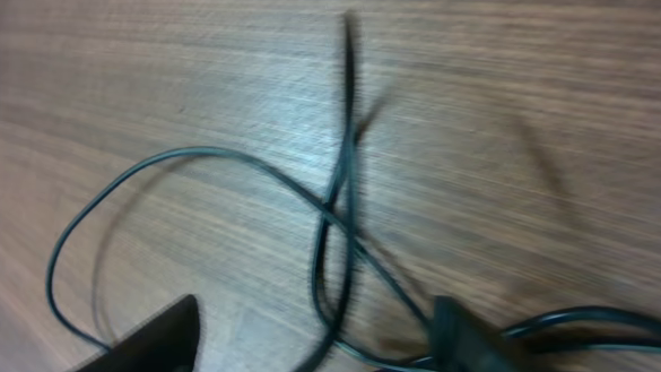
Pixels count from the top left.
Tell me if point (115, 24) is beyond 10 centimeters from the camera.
yes
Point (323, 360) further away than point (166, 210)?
no
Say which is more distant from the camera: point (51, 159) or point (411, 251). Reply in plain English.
Point (51, 159), I'd say.
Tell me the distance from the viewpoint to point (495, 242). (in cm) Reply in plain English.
I'd say 12.1 centimeters.
